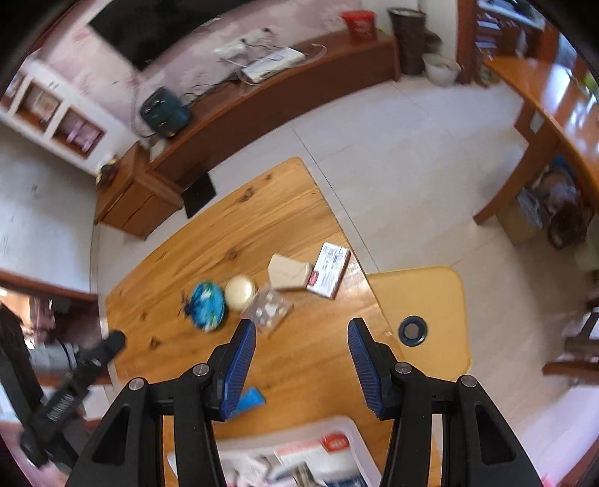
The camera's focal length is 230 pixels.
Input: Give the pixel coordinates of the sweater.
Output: can't see any sweater
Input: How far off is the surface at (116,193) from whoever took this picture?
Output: 0.954 m
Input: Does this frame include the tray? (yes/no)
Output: yes
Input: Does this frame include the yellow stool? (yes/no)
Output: yes
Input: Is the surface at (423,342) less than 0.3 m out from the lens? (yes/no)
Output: no
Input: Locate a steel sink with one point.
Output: not in this picture
